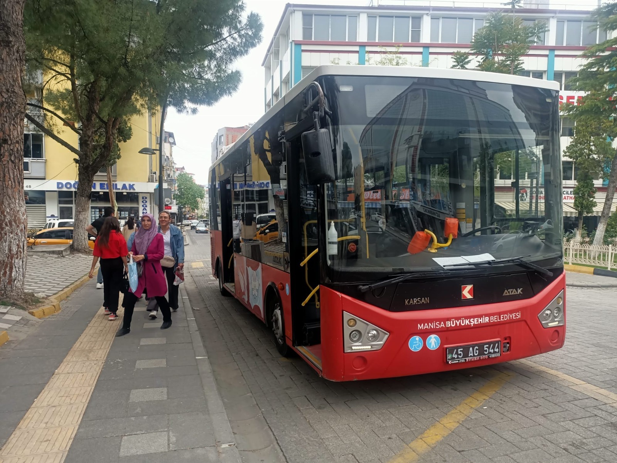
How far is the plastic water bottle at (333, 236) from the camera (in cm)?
403.5
